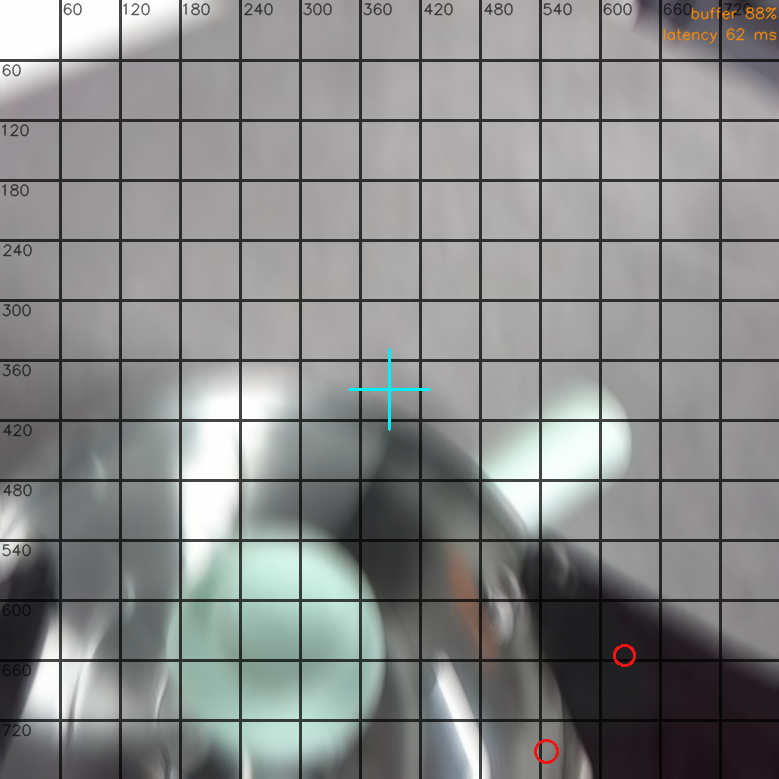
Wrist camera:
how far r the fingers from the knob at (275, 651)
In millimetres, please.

32 millimetres

